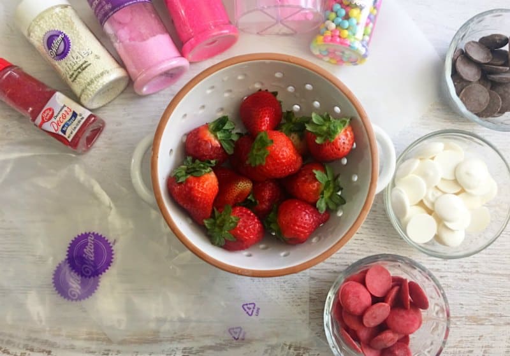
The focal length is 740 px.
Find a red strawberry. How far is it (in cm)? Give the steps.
Location: (295, 221)
Opposite edges: (266, 225), (329, 215)
Apparent size = √((329 − 266)² + (225 − 215)²) = 64 px
Real size ≈ 5.0 cm
Distance from the camera = focal length × real size ÷ apparent size = 740 × 5.0 ÷ 64 = 57.8 cm
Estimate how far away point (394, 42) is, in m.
0.663
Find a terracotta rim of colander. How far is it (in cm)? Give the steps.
Location: (242, 60)
Opposite edges: (152, 144), (376, 185)
Apparent size = √((376 − 152)² + (185 − 144)²) = 228 px
Real size ≈ 17.1 cm
Distance from the camera = focal length × real size ÷ apparent size = 740 × 17.1 ÷ 228 = 55.5 cm
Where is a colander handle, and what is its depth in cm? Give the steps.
Location: (138, 172)
Opposite edges: (140, 141), (145, 202)
Apparent size = √((145 − 140)² + (202 − 141)²) = 61 px
Real size ≈ 4.9 cm
Distance from the camera = focal length × real size ÷ apparent size = 740 × 4.9 ÷ 61 = 59.4 cm
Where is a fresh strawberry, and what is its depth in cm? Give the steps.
Location: (194, 188)
Opposite edges: (189, 156), (201, 224)
Apparent size = √((201 − 189)² + (224 − 156)²) = 69 px
Real size ≈ 5.4 cm
Distance from the camera = focal length × real size ÷ apparent size = 740 × 5.4 ÷ 69 = 57.9 cm
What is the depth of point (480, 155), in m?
0.655
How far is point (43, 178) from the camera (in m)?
0.649
